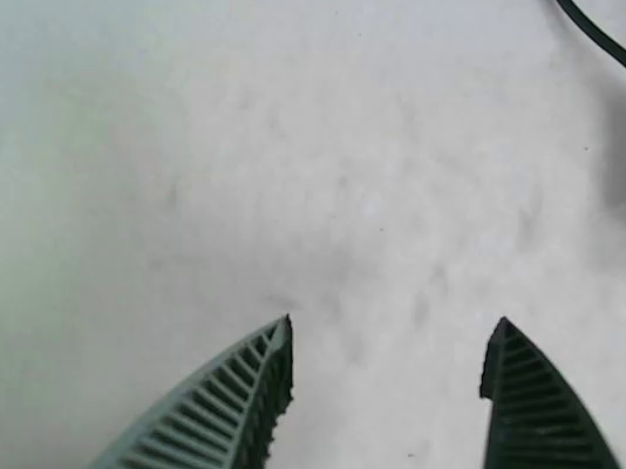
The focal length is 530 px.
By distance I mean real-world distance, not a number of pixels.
the spot at pixel [185, 427] / the spot at pixel [77, 45] distance ... 0.17 m
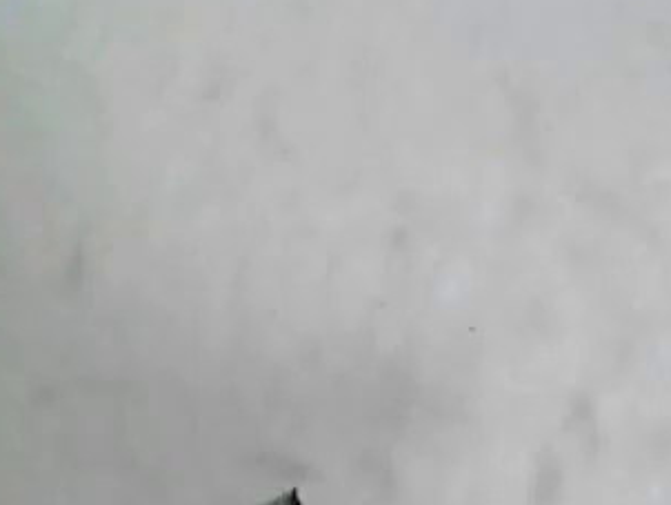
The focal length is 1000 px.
the spot at pixel [541, 150] / the spot at pixel [358, 145] distance ... 0.03 m
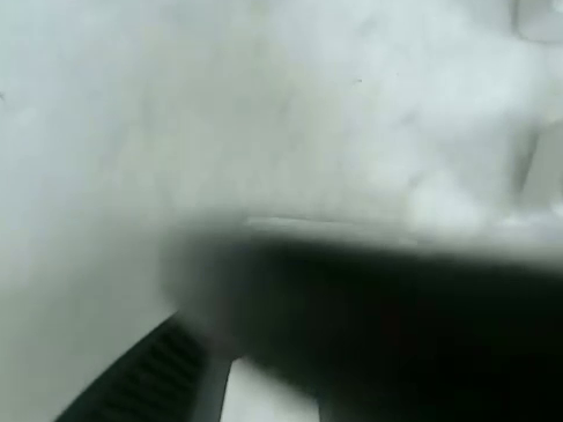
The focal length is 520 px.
the spot at pixel [525, 226] / the spot at pixel [378, 154] distance ... 0.05 m
